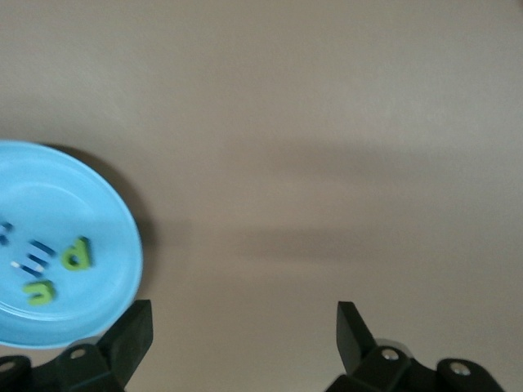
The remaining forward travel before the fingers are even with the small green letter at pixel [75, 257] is 14.3 cm.
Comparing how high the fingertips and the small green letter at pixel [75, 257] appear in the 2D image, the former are lower.
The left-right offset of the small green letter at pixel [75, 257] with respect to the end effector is 17.4 cm to the left.
